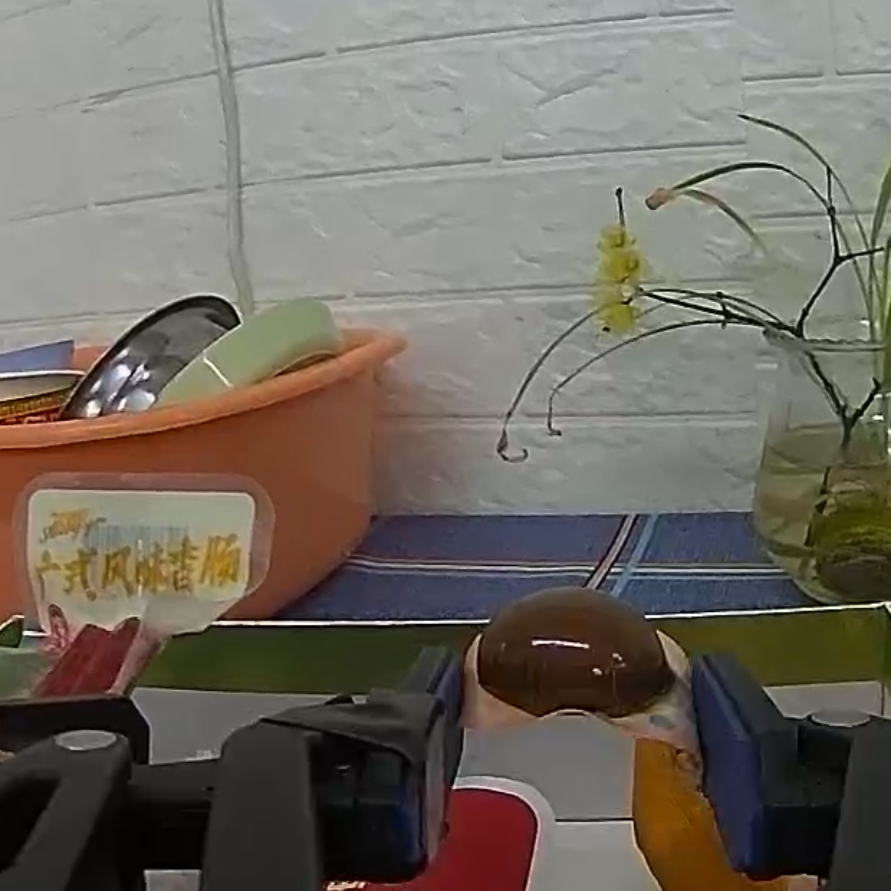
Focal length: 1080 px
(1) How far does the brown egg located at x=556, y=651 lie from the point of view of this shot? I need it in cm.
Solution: Depth: 13.6 centimeters.
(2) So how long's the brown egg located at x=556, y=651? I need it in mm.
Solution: Somewhere around 25 millimeters.
